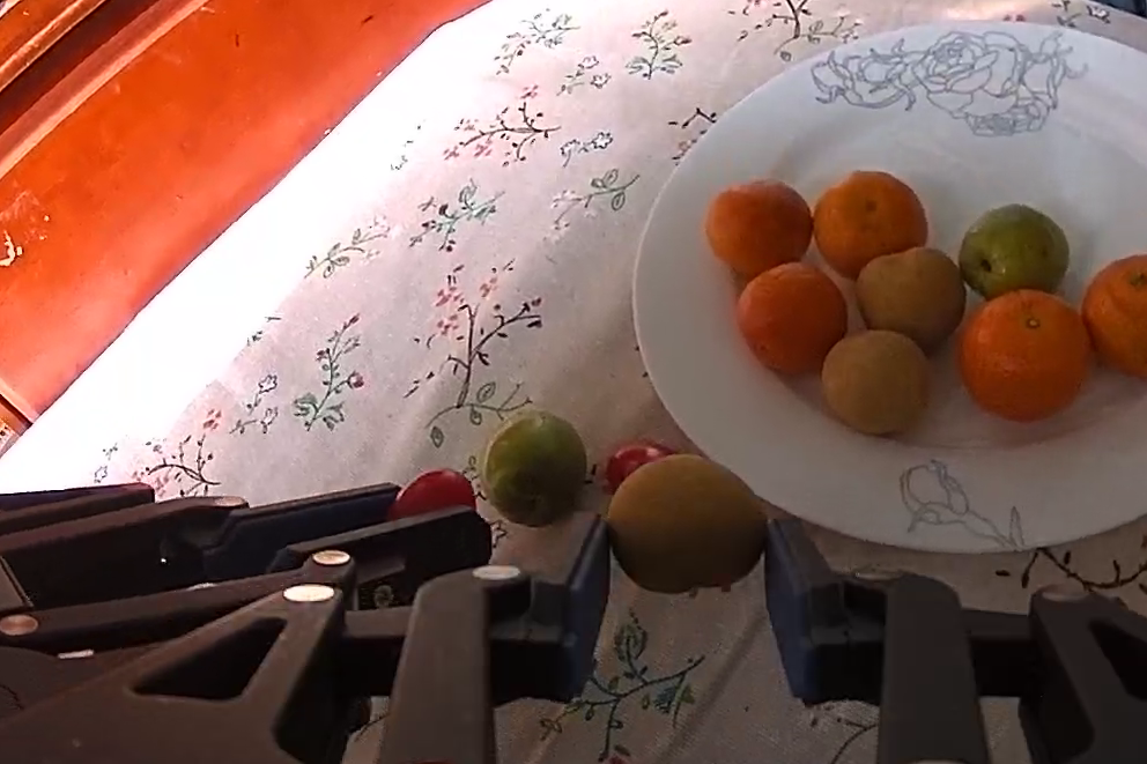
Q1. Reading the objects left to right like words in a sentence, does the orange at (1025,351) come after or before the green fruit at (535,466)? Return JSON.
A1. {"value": "after"}

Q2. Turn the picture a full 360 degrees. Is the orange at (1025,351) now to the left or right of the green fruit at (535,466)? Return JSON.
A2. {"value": "right"}

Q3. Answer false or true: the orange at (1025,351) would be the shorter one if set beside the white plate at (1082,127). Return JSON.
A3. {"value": "true"}

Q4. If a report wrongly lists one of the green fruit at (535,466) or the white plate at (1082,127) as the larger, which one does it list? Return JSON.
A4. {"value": "the green fruit"}

